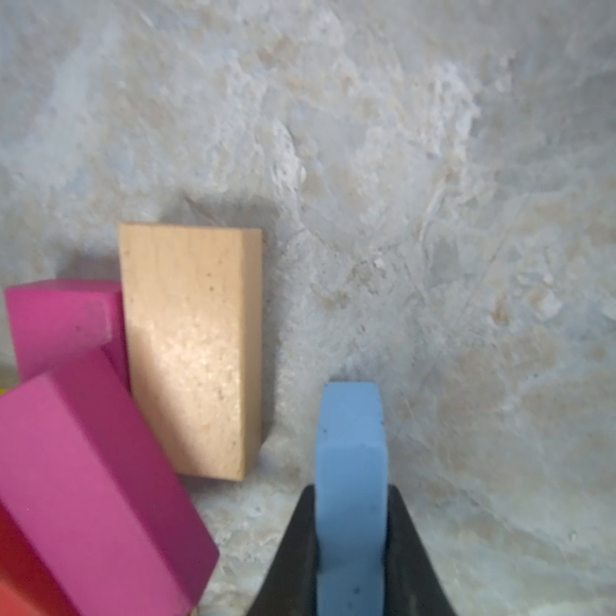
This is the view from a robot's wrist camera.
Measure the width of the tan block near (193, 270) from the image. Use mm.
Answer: 32 millimetres
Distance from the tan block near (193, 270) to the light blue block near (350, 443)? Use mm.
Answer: 51 millimetres
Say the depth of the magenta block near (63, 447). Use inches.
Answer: 2.9 inches
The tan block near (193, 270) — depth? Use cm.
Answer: 8.1 centimetres
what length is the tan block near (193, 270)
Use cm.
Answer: 5.9 centimetres
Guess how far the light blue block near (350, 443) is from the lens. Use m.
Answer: 0.070 metres
